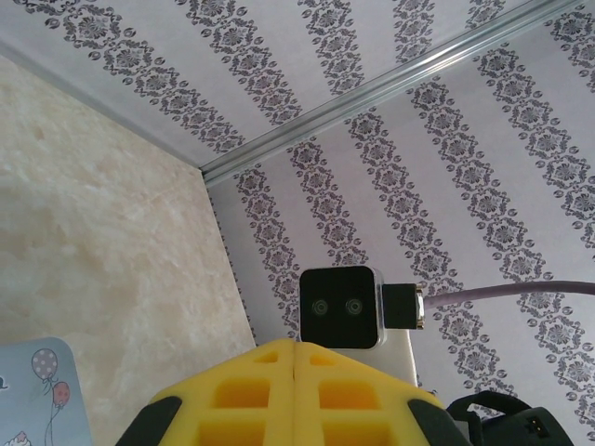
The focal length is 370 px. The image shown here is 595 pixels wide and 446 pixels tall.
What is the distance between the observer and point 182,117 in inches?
25.10

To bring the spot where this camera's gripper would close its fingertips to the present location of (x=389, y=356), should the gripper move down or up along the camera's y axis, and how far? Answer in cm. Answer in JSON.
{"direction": "down", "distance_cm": 2.8}

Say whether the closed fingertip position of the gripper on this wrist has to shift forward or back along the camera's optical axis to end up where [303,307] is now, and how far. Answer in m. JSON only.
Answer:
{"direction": "forward", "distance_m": 0.095}

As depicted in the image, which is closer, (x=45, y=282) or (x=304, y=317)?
(x=304, y=317)

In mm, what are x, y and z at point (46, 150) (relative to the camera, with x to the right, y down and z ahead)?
(-255, -79, 376)

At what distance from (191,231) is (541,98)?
0.662 metres

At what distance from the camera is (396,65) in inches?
28.08

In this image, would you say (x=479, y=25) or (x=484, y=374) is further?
(x=479, y=25)

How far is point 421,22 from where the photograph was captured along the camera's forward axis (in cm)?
62.5

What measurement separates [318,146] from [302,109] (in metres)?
0.082

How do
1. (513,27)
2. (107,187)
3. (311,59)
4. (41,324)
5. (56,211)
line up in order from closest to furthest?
1. (41,324)
2. (56,211)
3. (107,187)
4. (311,59)
5. (513,27)

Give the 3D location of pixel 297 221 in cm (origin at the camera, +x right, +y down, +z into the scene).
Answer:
(1.2, -0.9, 75.5)

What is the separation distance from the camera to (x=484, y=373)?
0.608m

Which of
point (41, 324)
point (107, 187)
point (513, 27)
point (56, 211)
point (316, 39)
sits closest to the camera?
point (41, 324)

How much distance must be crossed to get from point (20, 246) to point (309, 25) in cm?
47.5

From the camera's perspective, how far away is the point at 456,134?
27.11 inches

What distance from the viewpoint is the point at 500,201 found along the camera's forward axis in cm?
64.6

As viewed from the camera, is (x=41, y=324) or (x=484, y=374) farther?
(x=484, y=374)

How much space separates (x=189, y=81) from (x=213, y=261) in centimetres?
29.5

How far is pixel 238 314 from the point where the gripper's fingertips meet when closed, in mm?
564

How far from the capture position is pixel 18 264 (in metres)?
0.296

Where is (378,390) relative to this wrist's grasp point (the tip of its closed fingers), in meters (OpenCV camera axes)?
(0.015, -0.004, -0.027)

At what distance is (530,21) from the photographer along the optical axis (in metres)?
0.671

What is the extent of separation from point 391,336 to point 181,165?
0.580m

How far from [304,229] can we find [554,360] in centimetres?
47.8

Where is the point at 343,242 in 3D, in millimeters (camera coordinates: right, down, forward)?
(102, 33, 719)

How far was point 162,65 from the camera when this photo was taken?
519 mm
